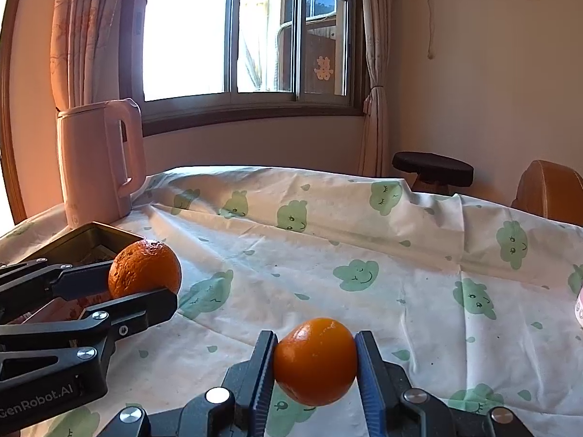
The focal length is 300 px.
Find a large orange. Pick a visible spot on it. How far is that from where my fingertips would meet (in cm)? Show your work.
Where the fingertips would meet: at (315, 343), depth ≈ 12.9 cm
Large orange: at (316, 359), depth ≈ 10.2 cm
Ahead = object depth - fingertip depth = 10.2 - 12.9 = -2.7 cm
Right of the fingertips ≈ 0.0 cm
Down from the fingertips ≈ -0.2 cm
Straight-line distance = √(ahead² + right² + down²) = √((-2.7)² + 0.0² + (-0.2)²) = 2.7 cm
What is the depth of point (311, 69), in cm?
174.6
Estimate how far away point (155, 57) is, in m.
0.95
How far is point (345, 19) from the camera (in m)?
1.69
